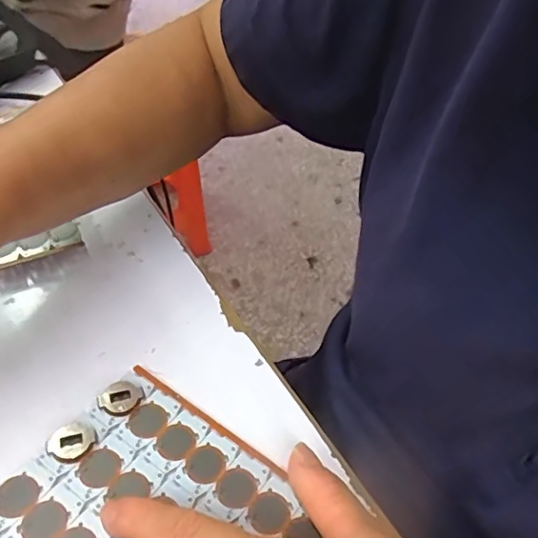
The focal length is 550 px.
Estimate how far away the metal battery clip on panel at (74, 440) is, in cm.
25.4
